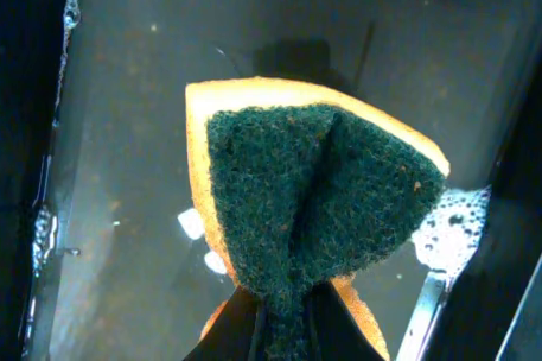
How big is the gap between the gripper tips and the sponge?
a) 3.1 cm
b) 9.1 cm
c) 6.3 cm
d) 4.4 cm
a) 3.1 cm
